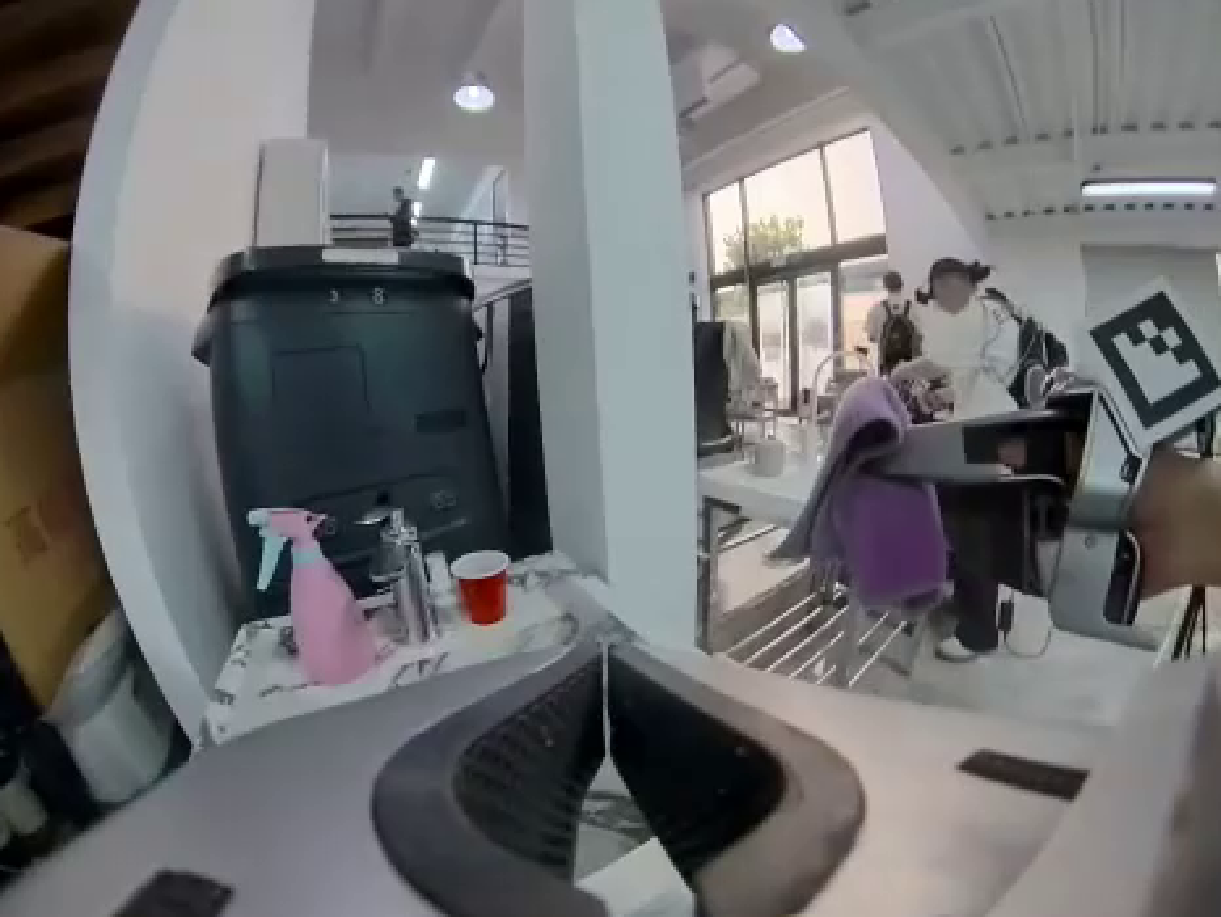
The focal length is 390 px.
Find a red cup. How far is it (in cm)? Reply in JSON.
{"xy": [478, 582], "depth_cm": 44.3}
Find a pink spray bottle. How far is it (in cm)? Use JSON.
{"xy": [323, 611], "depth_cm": 33.4}
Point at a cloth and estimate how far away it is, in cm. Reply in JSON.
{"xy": [897, 504], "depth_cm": 18.2}
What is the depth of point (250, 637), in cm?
36.9
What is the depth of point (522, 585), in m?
0.54
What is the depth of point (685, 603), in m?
0.76
